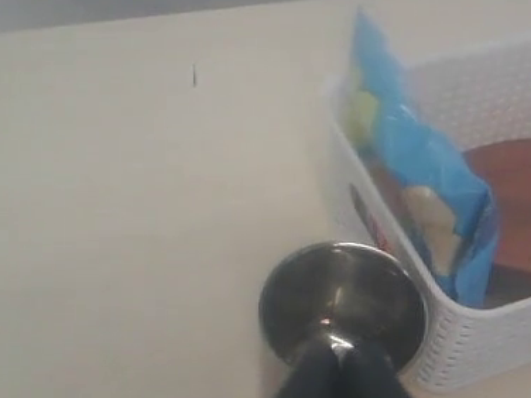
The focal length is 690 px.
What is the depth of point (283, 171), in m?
0.444
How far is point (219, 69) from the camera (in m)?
0.507
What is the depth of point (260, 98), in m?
0.490
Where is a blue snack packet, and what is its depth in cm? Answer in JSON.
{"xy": [449, 210], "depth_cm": 25.6}
